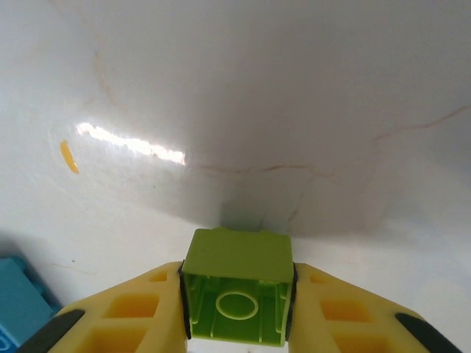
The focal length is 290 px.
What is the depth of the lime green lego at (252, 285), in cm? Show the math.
True size ≈ 3.0 cm
Endpoints: (184, 278), (291, 290)
Apparent size = √((291 − 184)² + (290 − 278)²) = 108 px
Distance from the camera = focal length × true size ÷ apparent size = 290 × 3.0 ÷ 108 = 8.1 cm
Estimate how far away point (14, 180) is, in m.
0.109
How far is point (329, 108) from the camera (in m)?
0.082
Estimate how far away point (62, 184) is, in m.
0.107
